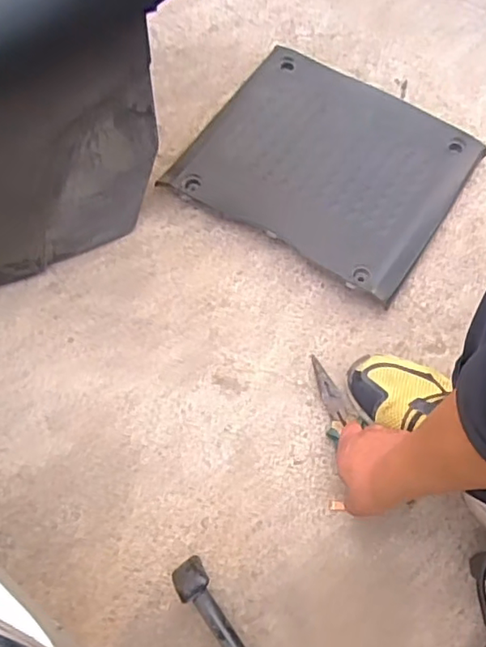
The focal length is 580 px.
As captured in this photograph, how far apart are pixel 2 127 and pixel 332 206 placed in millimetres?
372

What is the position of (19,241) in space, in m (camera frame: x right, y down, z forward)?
(-0.259, -0.091, 0.765)

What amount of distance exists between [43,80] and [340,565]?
22.11 inches

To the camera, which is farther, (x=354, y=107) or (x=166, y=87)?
(x=166, y=87)

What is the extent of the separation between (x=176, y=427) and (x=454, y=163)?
1.715ft

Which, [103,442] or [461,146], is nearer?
[103,442]

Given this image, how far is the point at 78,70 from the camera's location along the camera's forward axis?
623 millimetres

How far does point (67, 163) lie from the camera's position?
2.330 feet

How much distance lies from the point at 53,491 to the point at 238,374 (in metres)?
0.248

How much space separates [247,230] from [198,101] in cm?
25.5

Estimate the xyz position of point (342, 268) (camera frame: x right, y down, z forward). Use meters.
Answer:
(0.129, -0.067, 0.735)

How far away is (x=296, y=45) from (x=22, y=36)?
1.729 feet

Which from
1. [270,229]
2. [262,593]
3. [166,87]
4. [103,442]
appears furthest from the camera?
[166,87]

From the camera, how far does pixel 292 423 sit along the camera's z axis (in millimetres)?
679

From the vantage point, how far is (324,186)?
2.593ft

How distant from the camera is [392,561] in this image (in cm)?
58.7

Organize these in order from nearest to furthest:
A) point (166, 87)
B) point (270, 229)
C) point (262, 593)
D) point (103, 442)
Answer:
point (262, 593)
point (103, 442)
point (270, 229)
point (166, 87)

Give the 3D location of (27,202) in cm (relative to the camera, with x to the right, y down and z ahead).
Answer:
(-23.2, -12.9, 72.0)

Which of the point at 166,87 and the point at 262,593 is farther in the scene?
the point at 166,87

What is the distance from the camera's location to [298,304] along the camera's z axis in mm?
752

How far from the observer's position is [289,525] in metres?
0.623

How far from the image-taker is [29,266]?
804mm

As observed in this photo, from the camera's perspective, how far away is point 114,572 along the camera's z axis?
0.626 meters
